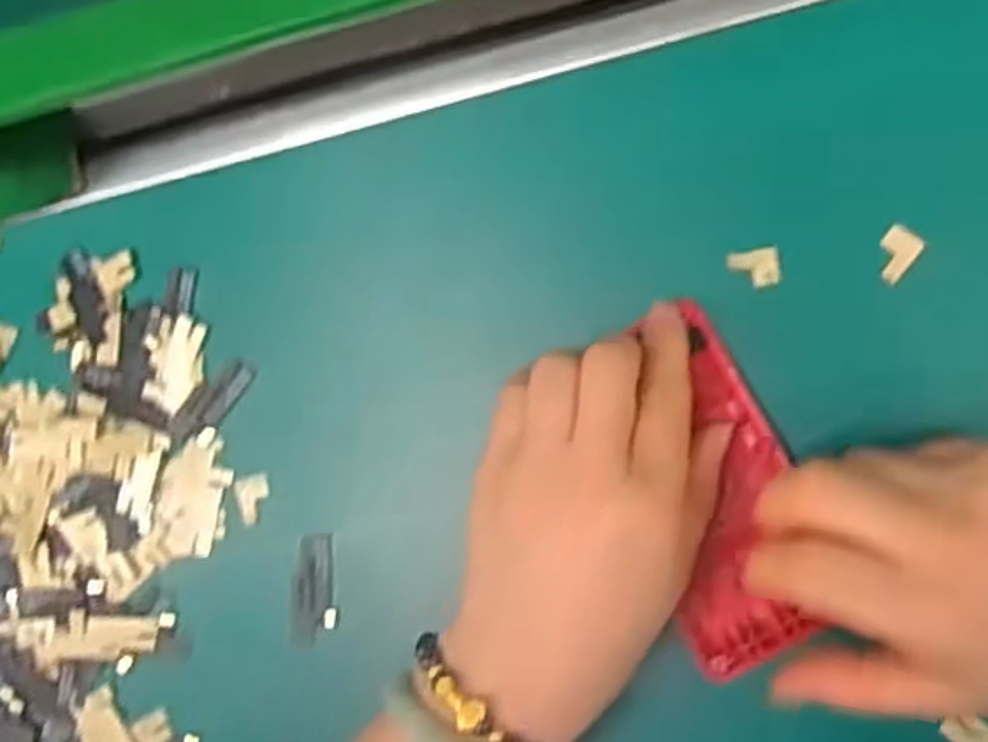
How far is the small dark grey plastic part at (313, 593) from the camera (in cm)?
40.9
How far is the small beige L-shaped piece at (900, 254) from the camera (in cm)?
38.1
